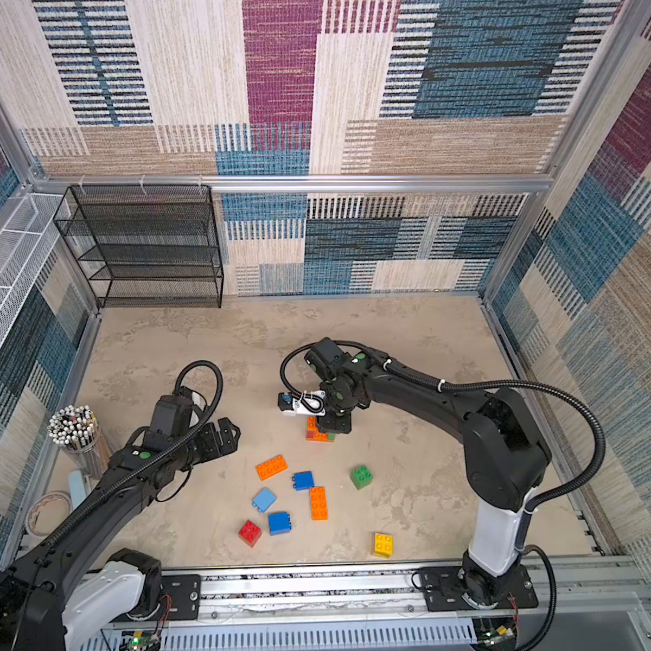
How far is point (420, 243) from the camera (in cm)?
114.2
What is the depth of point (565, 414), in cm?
95.6
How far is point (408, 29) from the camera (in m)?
0.743
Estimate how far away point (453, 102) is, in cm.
84.5
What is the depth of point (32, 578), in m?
0.423
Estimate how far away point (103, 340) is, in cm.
114.2
